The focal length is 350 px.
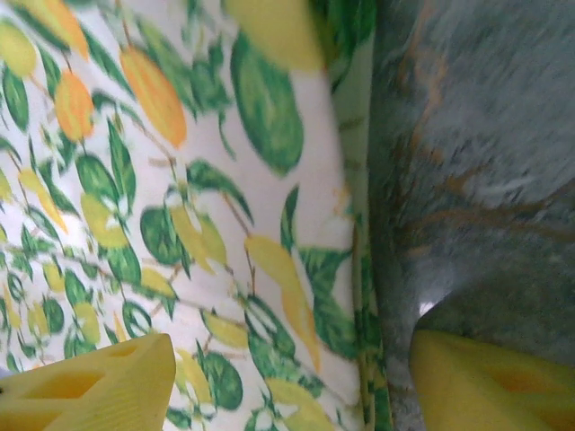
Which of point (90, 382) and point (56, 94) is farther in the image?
point (56, 94)

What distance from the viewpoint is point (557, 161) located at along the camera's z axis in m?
0.064

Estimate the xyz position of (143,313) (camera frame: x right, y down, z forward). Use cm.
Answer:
(-5.6, 3.8, 13.5)

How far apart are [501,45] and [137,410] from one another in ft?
0.332

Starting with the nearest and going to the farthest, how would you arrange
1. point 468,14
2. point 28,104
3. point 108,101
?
1. point 468,14
2. point 108,101
3. point 28,104

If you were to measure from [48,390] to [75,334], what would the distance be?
0.422ft

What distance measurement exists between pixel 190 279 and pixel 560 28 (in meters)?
0.112

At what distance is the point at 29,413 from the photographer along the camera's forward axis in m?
0.059

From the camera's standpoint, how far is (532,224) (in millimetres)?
70

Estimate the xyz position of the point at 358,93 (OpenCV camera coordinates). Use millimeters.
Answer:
(14, -24, 69)

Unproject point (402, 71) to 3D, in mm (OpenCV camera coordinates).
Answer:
(23, -30, 71)

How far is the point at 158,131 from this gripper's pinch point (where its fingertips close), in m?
0.070

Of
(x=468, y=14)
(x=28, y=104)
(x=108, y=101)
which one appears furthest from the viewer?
(x=28, y=104)

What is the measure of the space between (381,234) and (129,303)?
105 mm

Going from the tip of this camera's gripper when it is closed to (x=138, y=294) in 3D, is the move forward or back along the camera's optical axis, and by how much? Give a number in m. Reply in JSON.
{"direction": "forward", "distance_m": 0.040}

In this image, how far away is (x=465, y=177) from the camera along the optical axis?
0.238ft

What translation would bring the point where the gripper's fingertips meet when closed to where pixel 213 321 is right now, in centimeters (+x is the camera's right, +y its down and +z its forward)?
(-2.7, 0.1, 2.6)

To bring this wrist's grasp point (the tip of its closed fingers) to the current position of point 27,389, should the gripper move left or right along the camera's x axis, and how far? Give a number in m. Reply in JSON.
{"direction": "left", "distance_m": 0.050}

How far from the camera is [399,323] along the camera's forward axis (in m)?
0.094

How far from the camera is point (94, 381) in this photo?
0.072 metres

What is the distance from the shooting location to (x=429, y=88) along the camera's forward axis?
0.070 meters

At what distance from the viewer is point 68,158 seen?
0.420 feet

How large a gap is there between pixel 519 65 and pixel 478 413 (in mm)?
63

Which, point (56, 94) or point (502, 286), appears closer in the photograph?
point (502, 286)

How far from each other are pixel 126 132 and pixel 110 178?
2.0cm

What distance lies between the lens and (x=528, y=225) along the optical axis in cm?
7.0

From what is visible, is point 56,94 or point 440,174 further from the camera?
point 56,94
